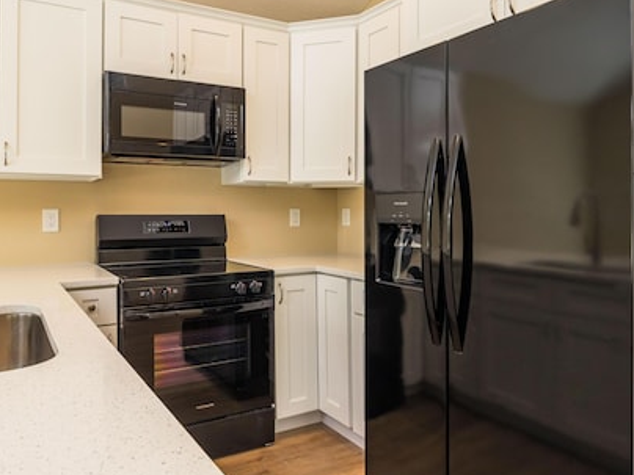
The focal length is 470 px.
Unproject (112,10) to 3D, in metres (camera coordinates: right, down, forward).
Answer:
(-1.01, -1.12, 2.15)

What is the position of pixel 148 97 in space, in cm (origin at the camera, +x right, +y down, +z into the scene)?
(-83, -69, 220)

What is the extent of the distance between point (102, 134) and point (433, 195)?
1.57m

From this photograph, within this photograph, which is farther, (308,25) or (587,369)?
(308,25)

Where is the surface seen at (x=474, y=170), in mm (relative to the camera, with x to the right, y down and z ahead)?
(477, -214, 1543)

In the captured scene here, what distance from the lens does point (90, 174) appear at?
217 centimetres

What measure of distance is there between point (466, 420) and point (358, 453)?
41.9 inches

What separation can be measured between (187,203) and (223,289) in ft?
2.44

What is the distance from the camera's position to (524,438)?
1.49 meters

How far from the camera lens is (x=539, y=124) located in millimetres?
1380

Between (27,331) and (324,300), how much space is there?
1.55 metres

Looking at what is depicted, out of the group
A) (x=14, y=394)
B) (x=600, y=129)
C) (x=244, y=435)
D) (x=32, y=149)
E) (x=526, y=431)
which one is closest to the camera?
(x=14, y=394)

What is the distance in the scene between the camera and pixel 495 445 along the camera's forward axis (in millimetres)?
1569

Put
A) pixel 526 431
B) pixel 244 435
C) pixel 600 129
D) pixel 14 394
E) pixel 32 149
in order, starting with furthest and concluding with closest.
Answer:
pixel 244 435, pixel 32 149, pixel 526 431, pixel 600 129, pixel 14 394

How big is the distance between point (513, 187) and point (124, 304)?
157 centimetres

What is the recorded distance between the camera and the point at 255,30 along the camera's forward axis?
259 cm

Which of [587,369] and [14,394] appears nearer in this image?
[14,394]

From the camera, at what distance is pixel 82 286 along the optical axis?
1.91 meters

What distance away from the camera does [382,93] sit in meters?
1.85

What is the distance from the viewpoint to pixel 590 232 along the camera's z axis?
4.24 ft

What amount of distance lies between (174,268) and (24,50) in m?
1.26

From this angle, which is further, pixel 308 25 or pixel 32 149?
pixel 308 25

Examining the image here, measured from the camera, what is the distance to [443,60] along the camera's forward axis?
1.61 meters
